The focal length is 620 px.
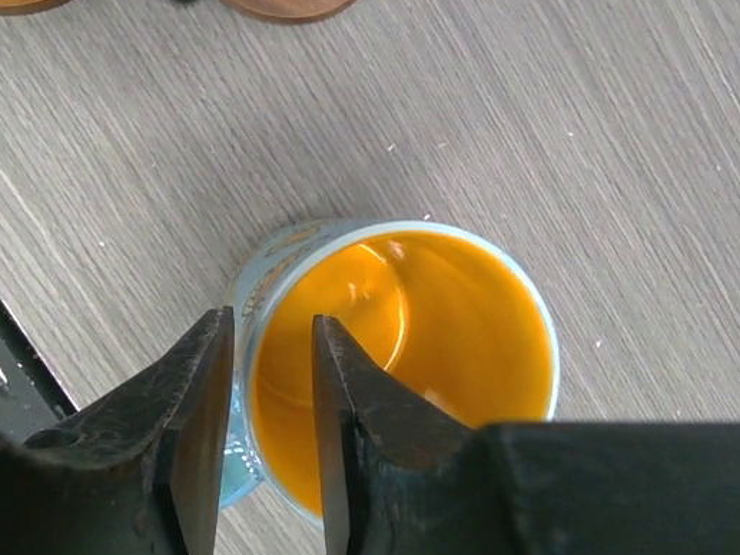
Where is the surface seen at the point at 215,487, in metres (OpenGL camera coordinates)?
(-0.030, -0.040, -0.116)

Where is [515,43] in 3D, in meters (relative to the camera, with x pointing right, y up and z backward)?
(0.064, 0.105, -0.285)

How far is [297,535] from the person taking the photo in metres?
0.278

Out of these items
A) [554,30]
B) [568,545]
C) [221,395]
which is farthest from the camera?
[554,30]

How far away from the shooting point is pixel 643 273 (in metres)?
0.313

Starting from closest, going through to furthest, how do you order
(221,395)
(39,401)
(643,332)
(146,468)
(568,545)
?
(568,545) < (146,468) < (221,395) < (39,401) < (643,332)

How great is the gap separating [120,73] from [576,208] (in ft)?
0.693

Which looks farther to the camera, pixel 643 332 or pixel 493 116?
pixel 643 332

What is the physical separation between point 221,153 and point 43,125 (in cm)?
7.3

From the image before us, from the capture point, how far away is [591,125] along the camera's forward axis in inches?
11.76

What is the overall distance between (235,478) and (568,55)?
0.240 m

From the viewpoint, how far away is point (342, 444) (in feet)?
0.273

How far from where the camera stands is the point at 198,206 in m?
0.253

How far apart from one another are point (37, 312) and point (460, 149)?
19.5cm

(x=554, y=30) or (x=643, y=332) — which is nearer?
(x=554, y=30)

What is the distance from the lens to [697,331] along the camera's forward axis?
0.324 meters

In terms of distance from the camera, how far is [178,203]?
25.1 centimetres

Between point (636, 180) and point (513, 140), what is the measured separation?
0.064m

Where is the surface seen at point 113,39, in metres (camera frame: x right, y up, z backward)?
(-0.105, 0.098, -0.237)

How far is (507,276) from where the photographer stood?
169mm

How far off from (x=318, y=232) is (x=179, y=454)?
13.1 centimetres

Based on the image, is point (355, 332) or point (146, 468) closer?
point (146, 468)

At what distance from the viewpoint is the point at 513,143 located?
289 mm
